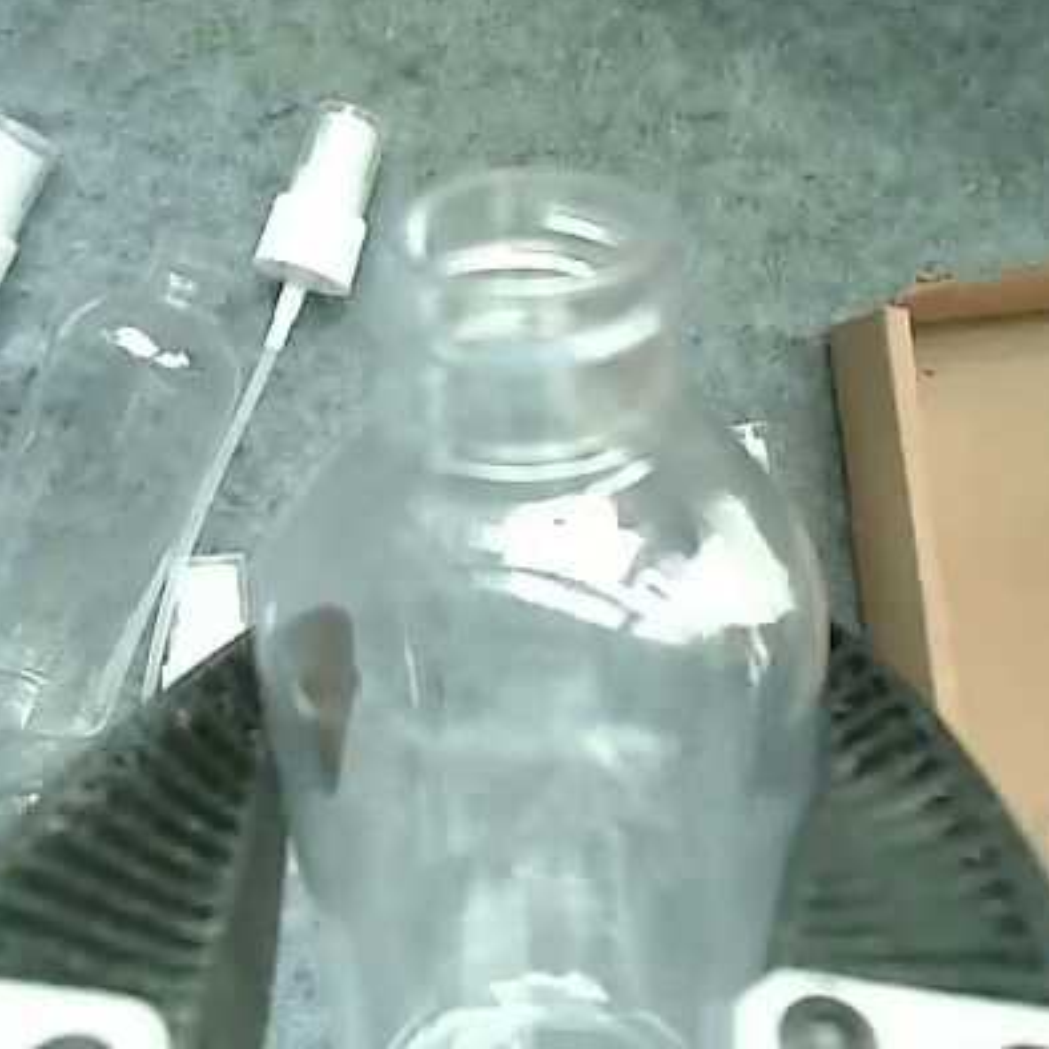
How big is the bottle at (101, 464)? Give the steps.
Real span ≈ 11.5 cm
Edges: (0, 727), (178, 268)
Span in pixels = √((178 - 0)² + (727 - 268)²) = 492 px
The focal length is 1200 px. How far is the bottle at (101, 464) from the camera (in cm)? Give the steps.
Depth = focal length · real span / span in pixels = 1200 · 11.5 / 492 = 28.0 cm
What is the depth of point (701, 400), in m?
0.290
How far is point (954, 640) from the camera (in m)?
0.289
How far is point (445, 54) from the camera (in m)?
0.290
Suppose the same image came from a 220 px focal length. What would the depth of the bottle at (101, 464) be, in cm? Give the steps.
Depth = focal length · real span / span in pixels = 220 · 11.5 / 492 = 5.1 cm
